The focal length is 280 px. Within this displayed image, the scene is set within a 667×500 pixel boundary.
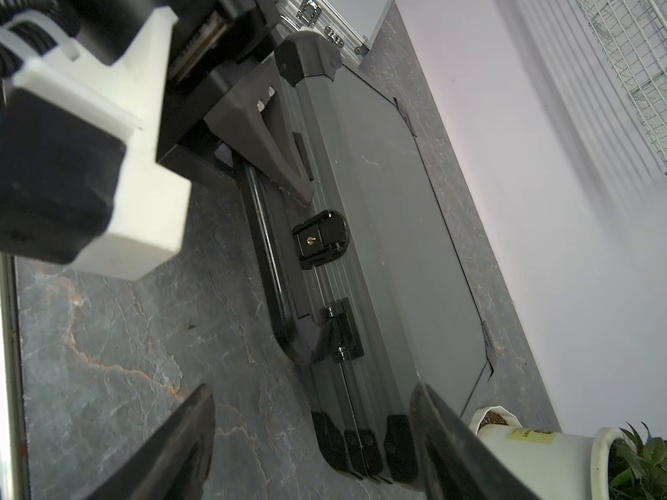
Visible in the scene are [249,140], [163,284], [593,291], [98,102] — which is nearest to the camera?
[98,102]

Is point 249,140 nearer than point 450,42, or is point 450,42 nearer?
point 249,140

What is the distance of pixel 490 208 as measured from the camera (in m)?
0.624

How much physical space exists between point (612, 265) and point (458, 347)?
452 millimetres

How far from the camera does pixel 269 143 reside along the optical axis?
0.467ft

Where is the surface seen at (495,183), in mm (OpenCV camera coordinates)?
(334, -131, 613)

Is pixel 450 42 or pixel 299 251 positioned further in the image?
pixel 450 42

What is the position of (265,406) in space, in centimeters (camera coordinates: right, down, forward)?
(-6.5, 13.5, 26.0)

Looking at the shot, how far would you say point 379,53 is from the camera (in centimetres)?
57.7

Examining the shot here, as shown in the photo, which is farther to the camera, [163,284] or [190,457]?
[163,284]

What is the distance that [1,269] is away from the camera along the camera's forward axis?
17.7 centimetres

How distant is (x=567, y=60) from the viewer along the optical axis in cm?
51.3

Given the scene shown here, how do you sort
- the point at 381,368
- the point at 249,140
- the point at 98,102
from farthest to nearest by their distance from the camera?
the point at 381,368 → the point at 249,140 → the point at 98,102

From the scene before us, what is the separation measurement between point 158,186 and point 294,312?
87 mm

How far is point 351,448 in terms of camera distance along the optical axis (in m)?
0.161

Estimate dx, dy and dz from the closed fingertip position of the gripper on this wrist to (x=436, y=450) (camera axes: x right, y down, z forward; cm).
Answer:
(3.3, -0.2, -2.2)

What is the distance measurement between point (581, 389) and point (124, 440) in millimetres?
704

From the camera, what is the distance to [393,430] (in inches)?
5.93

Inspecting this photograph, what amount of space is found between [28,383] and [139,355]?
0.064 meters

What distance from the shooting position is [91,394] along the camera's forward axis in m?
0.190

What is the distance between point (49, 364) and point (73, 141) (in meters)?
0.201

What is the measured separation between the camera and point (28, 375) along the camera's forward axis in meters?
0.173

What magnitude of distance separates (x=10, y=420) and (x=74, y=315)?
6.5 cm

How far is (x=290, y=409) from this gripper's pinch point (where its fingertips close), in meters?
0.205

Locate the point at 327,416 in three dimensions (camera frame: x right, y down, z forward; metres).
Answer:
(-0.004, 0.092, 0.168)

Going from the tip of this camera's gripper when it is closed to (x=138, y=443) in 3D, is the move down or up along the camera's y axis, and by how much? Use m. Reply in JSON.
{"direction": "down", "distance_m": 0.085}

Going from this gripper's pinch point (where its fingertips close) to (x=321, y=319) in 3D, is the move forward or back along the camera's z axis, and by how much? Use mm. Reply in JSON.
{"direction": "forward", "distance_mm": 67}
